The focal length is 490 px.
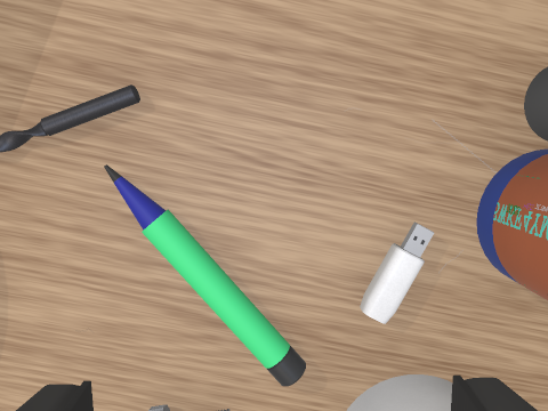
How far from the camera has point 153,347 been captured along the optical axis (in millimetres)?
215

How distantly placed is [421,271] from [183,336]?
107 mm

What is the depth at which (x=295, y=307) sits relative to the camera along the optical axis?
214mm

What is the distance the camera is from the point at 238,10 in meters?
0.196

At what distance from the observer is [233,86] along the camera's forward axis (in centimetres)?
20.0

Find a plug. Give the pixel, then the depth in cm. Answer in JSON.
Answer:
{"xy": [395, 275], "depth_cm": 19.9}

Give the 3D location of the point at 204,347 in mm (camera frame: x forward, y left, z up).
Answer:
(215, 30, -62)

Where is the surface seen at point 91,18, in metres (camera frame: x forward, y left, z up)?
(0.196, 0.072, 0.074)

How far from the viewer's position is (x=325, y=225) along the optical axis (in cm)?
20.9

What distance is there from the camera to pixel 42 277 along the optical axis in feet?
0.688

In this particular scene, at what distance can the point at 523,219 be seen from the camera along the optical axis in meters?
0.173

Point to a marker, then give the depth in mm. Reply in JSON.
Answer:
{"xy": [212, 283], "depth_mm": 197}

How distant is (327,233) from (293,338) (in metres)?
0.049

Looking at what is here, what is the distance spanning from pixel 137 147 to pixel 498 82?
151 millimetres

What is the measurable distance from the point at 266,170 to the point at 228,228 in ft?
0.096

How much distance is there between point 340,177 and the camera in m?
0.206
